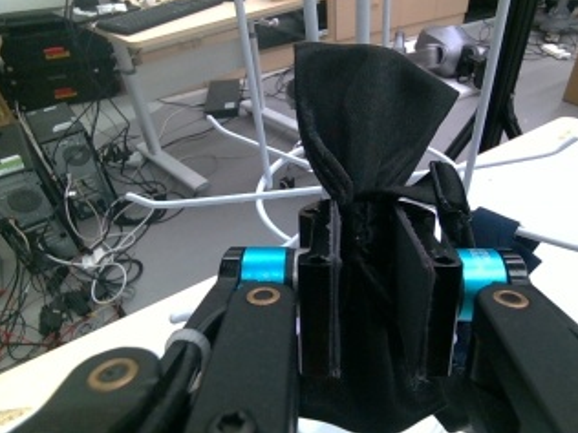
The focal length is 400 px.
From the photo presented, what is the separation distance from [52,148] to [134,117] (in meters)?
0.827

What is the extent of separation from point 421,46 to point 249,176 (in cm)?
137.1

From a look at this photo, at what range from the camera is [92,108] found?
2391 mm

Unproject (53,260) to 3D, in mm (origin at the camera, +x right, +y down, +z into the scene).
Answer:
(-738, 139, 1318)

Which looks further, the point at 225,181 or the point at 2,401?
the point at 225,181

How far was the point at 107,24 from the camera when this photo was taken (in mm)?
1220

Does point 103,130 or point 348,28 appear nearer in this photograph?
point 103,130

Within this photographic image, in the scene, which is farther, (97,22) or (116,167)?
(116,167)

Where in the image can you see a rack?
(304, 192)

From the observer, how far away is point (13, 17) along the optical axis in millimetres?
2075

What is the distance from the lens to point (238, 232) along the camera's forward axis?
1.464m

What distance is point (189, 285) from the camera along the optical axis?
129.4 centimetres

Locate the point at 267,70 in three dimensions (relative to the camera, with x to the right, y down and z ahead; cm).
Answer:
(-12.8, -93.2, 253.5)

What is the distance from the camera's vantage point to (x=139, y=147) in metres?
1.838

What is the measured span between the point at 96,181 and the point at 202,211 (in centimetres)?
38.8

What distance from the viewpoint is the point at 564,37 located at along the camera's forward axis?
2.736 m

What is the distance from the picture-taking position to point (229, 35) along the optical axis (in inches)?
68.74

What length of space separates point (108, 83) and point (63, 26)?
0.347 metres
